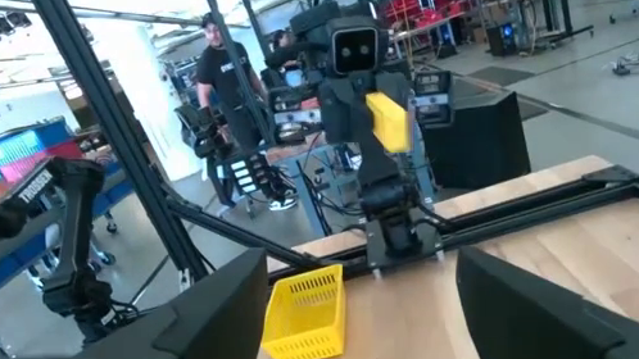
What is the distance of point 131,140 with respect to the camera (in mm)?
651

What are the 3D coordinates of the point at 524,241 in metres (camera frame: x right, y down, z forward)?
(0.310, 0.094, 0.614)

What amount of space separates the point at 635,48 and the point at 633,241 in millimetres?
4725

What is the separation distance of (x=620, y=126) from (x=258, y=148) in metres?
2.506

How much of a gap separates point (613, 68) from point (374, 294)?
177.29 inches

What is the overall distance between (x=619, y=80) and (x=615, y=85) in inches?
7.19

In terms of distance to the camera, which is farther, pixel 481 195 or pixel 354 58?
pixel 481 195

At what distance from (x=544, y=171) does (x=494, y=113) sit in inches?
68.34

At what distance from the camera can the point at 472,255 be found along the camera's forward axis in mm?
98

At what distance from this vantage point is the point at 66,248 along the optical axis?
73.1cm

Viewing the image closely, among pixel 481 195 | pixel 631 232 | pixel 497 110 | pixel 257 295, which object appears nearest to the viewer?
pixel 257 295

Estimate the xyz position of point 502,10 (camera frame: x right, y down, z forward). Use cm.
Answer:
(228.1, -209.8, 517.3)

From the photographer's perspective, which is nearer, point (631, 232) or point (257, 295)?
point (257, 295)

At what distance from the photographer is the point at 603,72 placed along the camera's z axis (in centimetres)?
398.6

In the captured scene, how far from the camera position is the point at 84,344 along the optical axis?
2.543 ft

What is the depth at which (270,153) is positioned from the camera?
6.465 ft

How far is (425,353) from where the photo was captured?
0.484 m

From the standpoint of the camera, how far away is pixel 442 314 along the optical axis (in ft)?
1.755

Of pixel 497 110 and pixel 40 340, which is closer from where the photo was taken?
pixel 497 110

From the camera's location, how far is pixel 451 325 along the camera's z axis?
0.511 meters

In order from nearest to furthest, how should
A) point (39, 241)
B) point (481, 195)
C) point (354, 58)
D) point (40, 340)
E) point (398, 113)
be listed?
point (398, 113) < point (354, 58) < point (481, 195) < point (40, 340) < point (39, 241)

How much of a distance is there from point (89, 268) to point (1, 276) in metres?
2.950

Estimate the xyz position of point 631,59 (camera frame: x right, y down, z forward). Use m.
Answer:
(2.940, -1.127, 3.837)
